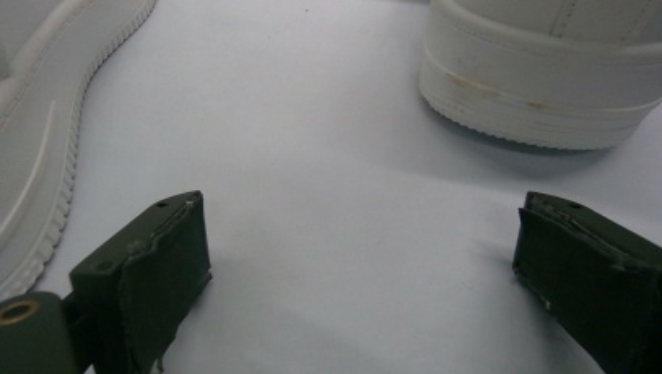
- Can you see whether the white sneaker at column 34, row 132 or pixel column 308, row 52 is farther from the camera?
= pixel column 308, row 52
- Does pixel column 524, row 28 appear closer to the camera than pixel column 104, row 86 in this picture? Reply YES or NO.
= YES.
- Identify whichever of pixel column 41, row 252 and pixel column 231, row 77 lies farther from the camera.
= pixel column 231, row 77
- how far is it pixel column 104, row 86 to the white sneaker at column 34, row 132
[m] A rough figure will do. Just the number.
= 0.06
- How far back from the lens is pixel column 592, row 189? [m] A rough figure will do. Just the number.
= 0.12
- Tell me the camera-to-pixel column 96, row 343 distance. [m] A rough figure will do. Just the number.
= 0.06
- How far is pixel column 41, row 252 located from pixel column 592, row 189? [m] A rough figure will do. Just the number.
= 0.17
